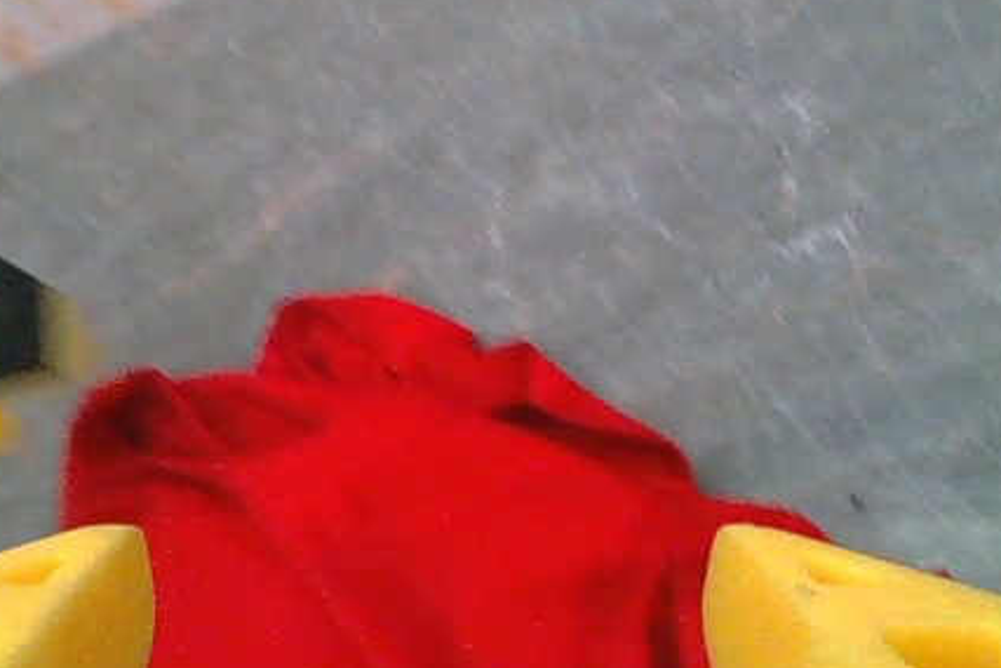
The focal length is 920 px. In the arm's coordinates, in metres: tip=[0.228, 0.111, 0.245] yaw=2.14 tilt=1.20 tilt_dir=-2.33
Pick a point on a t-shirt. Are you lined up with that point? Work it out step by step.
T-shirt: pixel (417, 584)
Going straight down, the gripper lands: below the image
Gap right in the image: about -0.121 m
Gap up in the image: about 0.068 m
Image right, in the arm's axes = (cos(yaw), sin(yaw)) = (cos(2.14), sin(2.14)) = (-0.539, 0.842)
Image up, in the arm's axes = (-sin(yaw), cos(yaw)) = (-0.842, -0.539)
Move = gap right * image right + gap up * image up = -0.121 * (-0.539, 0.842) + 0.068 * (-0.842, -0.539) = (0.008, -0.139) m
Goal = tip + move = (0.228, 0.111) + (0.008, -0.139) = (0.236, -0.028) m
Distance to move = sqrt(0.008^2 + (-0.139)^2) = 0.139 m
Lined up (within 0.02 m)? 0.139 >= 0.02, so no
